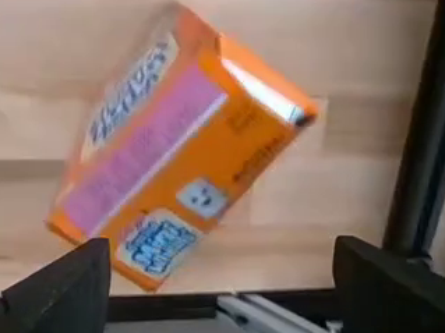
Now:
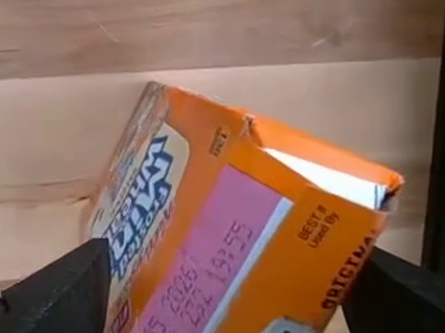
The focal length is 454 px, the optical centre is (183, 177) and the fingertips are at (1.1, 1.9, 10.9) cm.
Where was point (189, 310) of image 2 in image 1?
[143, 157]
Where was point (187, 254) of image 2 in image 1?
[154, 120]
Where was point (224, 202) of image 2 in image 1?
[187, 89]
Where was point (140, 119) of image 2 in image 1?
[155, 28]
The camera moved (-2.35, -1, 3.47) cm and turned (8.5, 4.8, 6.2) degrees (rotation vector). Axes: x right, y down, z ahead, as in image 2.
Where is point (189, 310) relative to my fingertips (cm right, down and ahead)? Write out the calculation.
In image 1: (143, 157)
Lens distortion: small
Corrected for the turn = (143, 157) rotated by (-8.5, -4.8, -6.2) degrees = (106, 231)
Parallax in x = 106 - 189 = -83 px
Pixels from centre = 106 - 183 = -77 px
Depth = (focal length · move right - pixels from centre · move ahead) / parallax = (454 · (-2.35) - (-77) · 3.47) / (-83) = (-1066.9 - (-267.19)) / (-83) = -799.71 / (-83) = 9.6 cm
Right of the camera = (x - centre x) · depth / focal length = (189 - 183) · 9.6 / 454 = 0.1 cm
Down from the camera = (y - centre y) · depth / focal length = (310 - 177) · 9.6 / 454 = 2.8 cm
Offset = (right, down, depth) - fingertips = (0.1, 2.8, 9.6) - (1.1, 1.9, 10.9) = (-1.0, 0.9, -1.3) cm
Would the fingertips close on that exact spot? yes
